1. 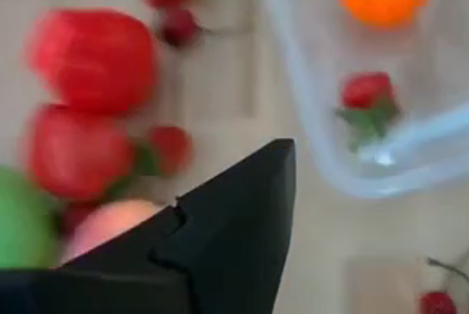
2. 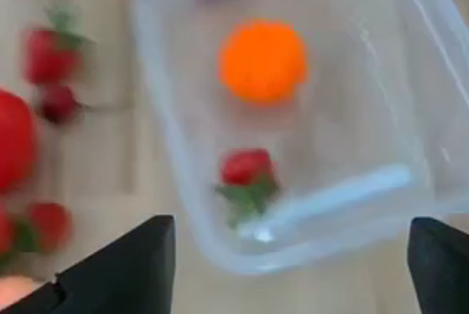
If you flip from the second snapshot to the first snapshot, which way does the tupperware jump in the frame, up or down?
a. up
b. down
a.
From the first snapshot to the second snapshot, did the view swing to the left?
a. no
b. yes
a.
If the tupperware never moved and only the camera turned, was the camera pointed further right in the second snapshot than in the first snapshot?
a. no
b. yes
b.
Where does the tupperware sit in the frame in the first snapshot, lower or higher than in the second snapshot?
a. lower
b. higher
b.
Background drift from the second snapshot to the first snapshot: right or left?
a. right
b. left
a.
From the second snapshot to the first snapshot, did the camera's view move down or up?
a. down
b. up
a.
